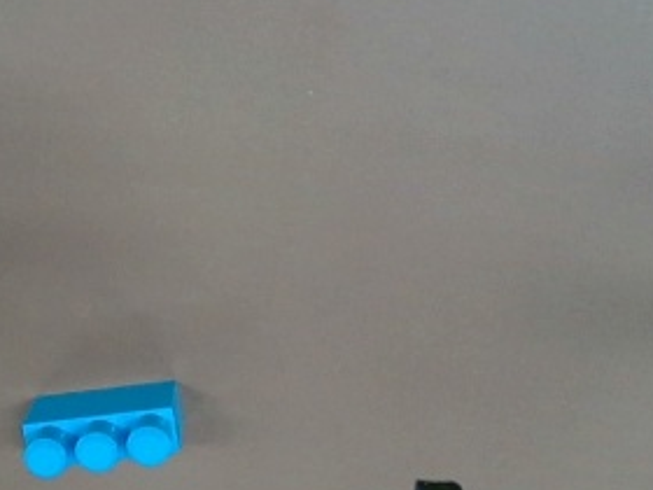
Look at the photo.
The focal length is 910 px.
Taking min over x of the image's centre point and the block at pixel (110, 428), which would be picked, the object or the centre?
The object.
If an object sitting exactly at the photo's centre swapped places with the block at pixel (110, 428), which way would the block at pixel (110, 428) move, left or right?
Right.
